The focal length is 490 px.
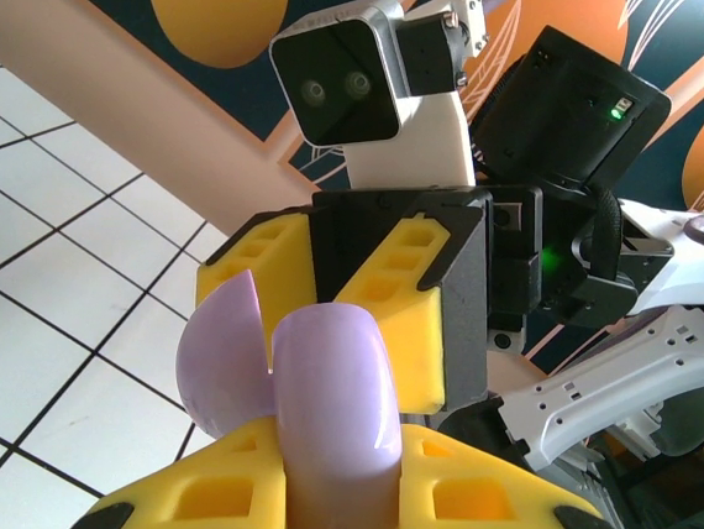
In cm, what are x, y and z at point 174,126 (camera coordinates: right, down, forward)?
(-24.6, -19.1, 67.2)

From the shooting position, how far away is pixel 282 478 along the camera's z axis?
7.3 cm

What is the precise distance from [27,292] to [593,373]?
0.487m

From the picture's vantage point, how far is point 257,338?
96 mm

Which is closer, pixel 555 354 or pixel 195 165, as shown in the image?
pixel 195 165

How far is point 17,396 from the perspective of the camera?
1.055 ft

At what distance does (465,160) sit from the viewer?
173 mm

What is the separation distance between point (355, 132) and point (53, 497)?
29.4cm

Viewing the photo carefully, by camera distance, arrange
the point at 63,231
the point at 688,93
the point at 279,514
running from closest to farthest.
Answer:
the point at 279,514 → the point at 63,231 → the point at 688,93

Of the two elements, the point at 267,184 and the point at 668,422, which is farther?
the point at 668,422

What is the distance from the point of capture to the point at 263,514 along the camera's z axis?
2.44 inches

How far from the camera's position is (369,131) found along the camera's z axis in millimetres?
172

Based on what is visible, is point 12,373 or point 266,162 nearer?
point 12,373

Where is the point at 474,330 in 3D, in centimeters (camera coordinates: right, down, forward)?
(3.5, 1.9, 14.0)

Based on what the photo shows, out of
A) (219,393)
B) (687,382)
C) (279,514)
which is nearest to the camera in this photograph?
(279,514)

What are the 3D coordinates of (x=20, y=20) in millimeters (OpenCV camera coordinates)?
(-432, -318, 622)

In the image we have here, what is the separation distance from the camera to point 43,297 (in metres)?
0.391

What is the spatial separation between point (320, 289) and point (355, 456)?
0.114m

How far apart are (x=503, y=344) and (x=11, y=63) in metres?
0.753

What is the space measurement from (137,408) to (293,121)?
0.429 meters

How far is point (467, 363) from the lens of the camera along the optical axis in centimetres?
13.6

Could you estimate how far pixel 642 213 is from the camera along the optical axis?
1.026 feet

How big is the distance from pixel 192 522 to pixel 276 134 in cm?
65.4
